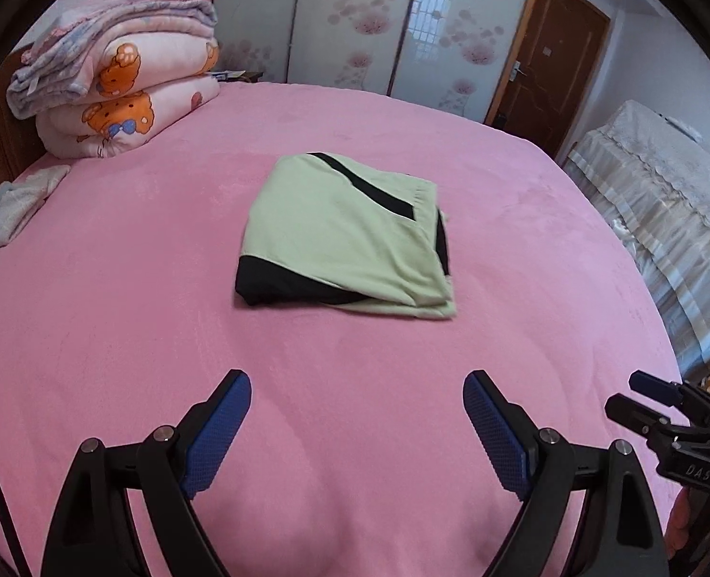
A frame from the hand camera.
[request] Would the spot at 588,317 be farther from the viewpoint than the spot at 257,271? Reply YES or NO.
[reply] YES
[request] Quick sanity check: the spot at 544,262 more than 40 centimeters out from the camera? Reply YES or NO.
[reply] YES
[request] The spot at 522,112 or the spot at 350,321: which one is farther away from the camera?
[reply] spot at 522,112
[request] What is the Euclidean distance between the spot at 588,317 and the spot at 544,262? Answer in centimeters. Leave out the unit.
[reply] 15.0
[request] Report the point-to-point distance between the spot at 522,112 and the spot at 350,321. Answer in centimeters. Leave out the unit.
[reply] 290.4
